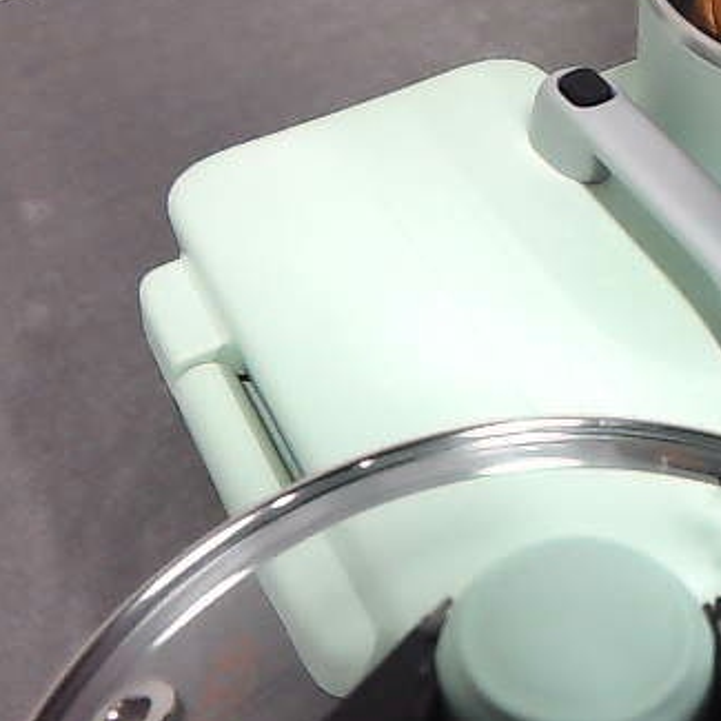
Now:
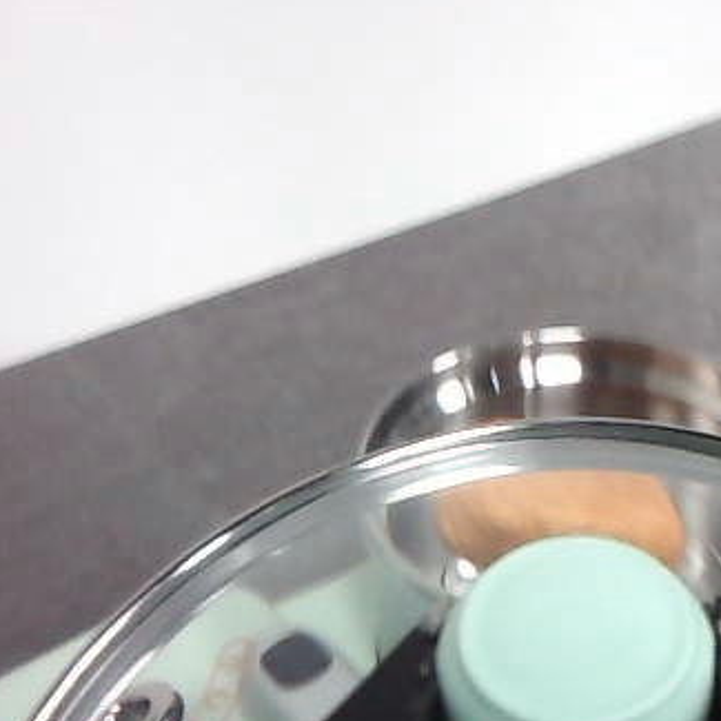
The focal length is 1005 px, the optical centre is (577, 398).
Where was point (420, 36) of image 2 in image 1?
out of view
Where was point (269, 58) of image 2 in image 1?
out of view
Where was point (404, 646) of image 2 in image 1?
on the gripper
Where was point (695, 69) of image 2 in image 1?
out of view
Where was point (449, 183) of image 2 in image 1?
out of view
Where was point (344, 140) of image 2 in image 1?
out of view
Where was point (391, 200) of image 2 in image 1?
out of view
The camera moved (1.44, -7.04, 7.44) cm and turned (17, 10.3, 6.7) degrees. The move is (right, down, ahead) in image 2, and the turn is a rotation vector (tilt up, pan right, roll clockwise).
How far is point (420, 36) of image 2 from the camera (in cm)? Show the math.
In image 1: out of view, so can't triangulate
Depth by eye ≈ 71.5 cm
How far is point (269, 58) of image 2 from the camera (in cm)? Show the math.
In image 1: out of view, so can't triangulate
Depth by eye ≈ 64.3 cm
